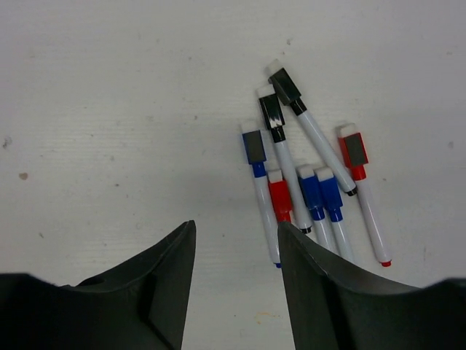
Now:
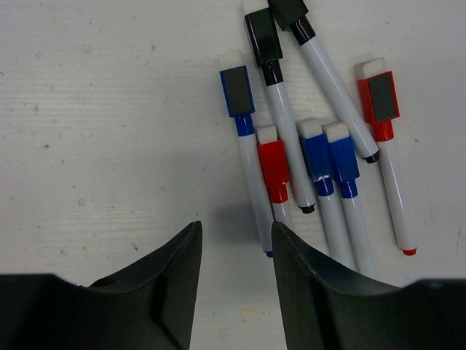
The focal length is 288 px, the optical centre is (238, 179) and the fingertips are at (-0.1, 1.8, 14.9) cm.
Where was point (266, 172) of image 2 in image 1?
[275, 203]
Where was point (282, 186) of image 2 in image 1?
[286, 213]
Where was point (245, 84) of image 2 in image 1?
[259, 142]
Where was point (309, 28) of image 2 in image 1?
[302, 105]
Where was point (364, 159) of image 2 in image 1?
[346, 193]
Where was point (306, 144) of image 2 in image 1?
[303, 183]
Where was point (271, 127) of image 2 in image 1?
[278, 171]
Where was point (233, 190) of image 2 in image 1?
[251, 216]
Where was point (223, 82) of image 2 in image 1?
[244, 140]
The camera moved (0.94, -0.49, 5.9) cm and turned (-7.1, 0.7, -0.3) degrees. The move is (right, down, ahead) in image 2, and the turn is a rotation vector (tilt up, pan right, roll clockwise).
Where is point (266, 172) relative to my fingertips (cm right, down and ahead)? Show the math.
Match in image 1: (275, 203)
Lens distortion: small
Corrected for the turn = (275, 203) rotated by (7.1, -0.7, 0.3) degrees = (271, 167)
Parallax in x = 271 - 266 = 5 px, too small to triangulate
Estimated depth ~ 14.9 cm
Right of the camera = (x - centre x) * depth / focal length = (266 - 238) * 14.9 / 288 = 1.4 cm
Down from the camera = (y - centre y) * depth / focal length = (172 - 179) * 14.9 / 288 = -0.4 cm
Offset = (right, down, depth) - fingertips = (1.4, -0.4, 14.9) - (-0.1, 1.8, 14.9) = (1.5, -2.2, 0.0) cm
Would the fingertips close on that exact spot? no
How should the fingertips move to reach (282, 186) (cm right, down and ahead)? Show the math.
Match in image 1: (286, 213)
Lens distortion: small
Corrected for the turn = (286, 213) rotated by (7.1, -0.7, 0.3) degrees = (282, 177)
Parallax in y = 177 - 186 = -9 px, too small to triangulate
Estimated depth ~ 15.0 cm
Right of the camera = (x - centre x) * depth / focal length = (282 - 238) * 15.0 / 288 = 2.3 cm
Down from the camera = (y - centre y) * depth / focal length = (186 - 179) * 15.0 / 288 = 0.4 cm
Offset = (right, down, depth) - fingertips = (2.3, 0.4, 15.0) - (-0.1, 1.8, 14.9) = (2.4, -1.4, 0.1) cm
Would the fingertips close on that exact spot? maybe
